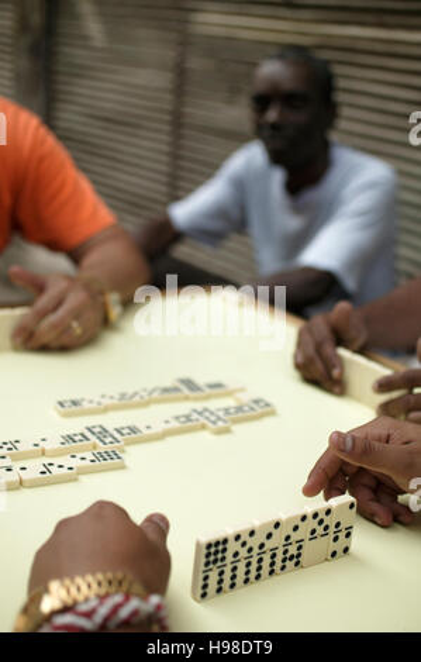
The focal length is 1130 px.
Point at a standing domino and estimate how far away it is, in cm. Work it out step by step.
Location: (341, 526)
Edge pixels: (337, 558), (347, 495)
Apparent size = √((347 − 337)² + (558 − 495)²) = 64 px
Physical size ≈ 4.6 cm
Distance from the camera = focal length × physical size / apparent size = 1130 × 4.6 / 64 = 81.2 cm
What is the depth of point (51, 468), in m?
0.873
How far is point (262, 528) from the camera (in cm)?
76.4
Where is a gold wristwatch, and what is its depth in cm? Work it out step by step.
Location: (72, 596)
Edge pixels: (19, 614), (131, 578)
Apparent size = √((131 − 19)² + (614 − 578)²) = 118 px
Physical size ≈ 7.1 cm
Distance from the camera = focal length × physical size / apparent size = 1130 × 7.1 / 118 = 68.0 cm
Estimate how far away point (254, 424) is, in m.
1.018
